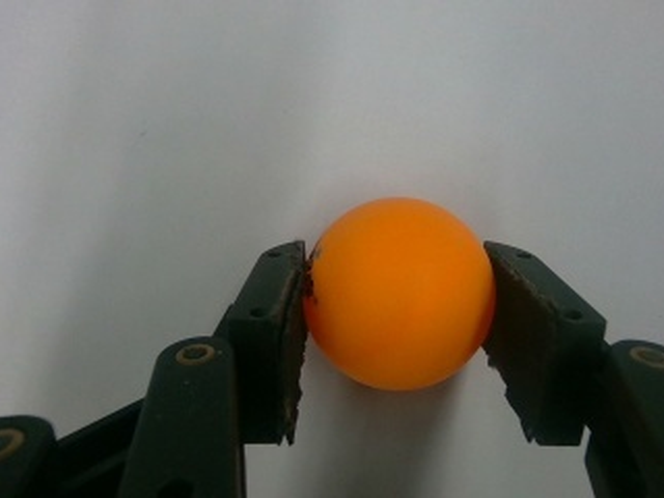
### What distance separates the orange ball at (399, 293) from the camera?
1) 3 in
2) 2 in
1) 3 in

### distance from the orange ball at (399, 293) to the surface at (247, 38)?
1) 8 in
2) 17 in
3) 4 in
3) 4 in

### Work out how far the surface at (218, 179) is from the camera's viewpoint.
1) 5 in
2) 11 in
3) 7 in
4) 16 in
1) 5 in

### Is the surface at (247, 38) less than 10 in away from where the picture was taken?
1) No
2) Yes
2) Yes

